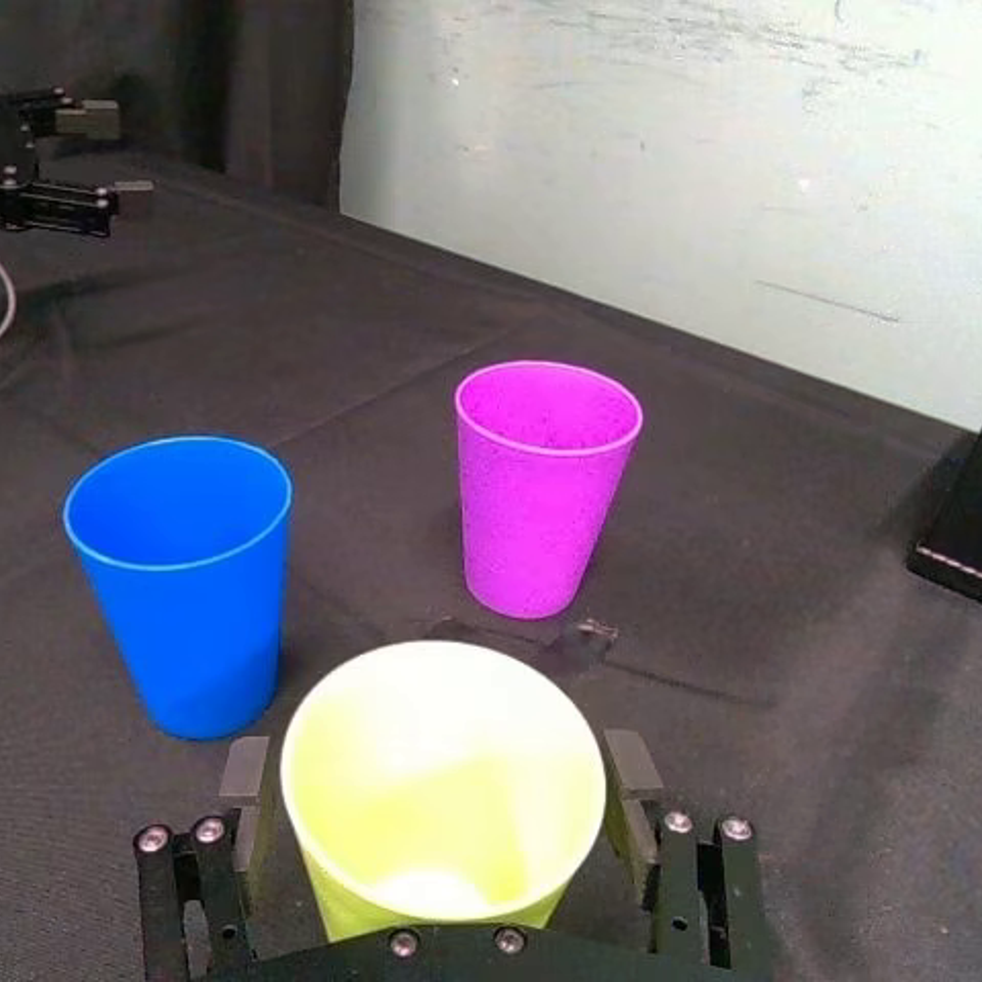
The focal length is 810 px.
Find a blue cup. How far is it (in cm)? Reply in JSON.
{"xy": [181, 575], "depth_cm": 20.8}
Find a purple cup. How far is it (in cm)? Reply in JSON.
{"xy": [547, 479], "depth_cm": 25.8}
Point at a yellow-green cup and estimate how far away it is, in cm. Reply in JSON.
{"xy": [444, 790], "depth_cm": 19.9}
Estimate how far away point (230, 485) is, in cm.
26.2
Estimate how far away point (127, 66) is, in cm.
81.3
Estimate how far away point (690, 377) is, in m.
0.470
